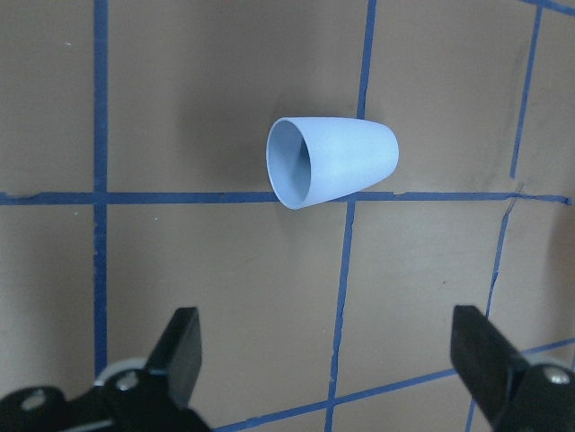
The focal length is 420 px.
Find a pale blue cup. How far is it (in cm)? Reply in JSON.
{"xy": [322, 159], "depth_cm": 34.6}
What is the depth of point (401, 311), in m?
0.52
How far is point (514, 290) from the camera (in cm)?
60.1
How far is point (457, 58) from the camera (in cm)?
47.8
